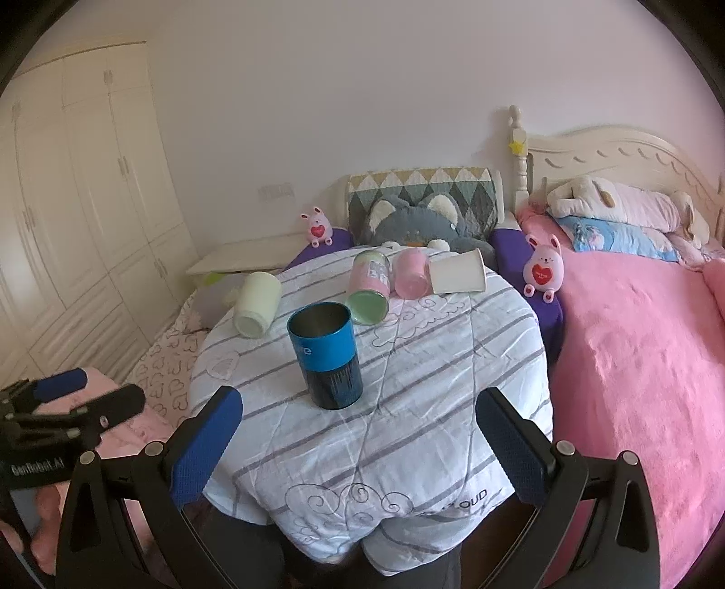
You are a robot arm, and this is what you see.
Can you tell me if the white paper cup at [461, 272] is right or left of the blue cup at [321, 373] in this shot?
right
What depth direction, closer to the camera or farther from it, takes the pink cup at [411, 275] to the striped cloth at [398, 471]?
closer
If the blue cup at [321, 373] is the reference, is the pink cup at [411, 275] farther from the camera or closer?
farther
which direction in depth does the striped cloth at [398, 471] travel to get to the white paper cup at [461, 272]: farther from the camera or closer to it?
farther
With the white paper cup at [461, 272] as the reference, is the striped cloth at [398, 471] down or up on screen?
down
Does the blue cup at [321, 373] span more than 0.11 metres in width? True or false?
false
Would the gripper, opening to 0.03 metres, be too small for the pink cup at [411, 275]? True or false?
true
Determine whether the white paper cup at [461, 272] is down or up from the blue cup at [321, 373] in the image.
up
